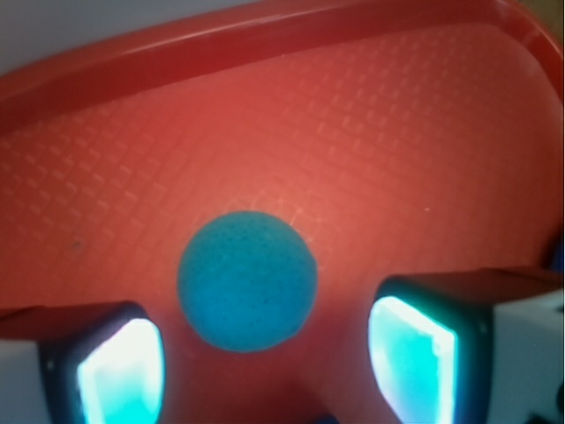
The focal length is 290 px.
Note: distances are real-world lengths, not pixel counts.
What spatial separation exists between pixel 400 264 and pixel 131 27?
0.490 ft

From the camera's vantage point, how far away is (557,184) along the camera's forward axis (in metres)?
0.125

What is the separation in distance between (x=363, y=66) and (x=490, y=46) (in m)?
0.076

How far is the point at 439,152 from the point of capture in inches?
4.89

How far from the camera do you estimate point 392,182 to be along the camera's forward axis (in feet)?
0.394

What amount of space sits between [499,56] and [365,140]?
0.095m

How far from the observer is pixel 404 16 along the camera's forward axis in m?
0.133

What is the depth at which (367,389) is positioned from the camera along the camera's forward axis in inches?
4.10

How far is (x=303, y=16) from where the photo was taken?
0.408 feet

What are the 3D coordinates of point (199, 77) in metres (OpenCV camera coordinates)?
(-0.030, -0.061, 0.126)

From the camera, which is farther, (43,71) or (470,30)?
(470,30)

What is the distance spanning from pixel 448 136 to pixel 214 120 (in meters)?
0.103

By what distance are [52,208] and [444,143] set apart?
167mm

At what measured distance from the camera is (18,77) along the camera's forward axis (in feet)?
0.373

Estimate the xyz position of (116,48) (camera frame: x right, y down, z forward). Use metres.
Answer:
(-0.064, -0.070, 0.116)

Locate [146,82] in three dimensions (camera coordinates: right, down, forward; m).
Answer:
(-0.052, -0.057, 0.122)

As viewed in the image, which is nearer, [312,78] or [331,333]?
[331,333]

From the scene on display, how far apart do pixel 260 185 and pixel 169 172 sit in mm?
37

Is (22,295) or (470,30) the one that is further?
(470,30)

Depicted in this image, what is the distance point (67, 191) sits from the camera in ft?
0.369

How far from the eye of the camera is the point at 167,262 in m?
0.109
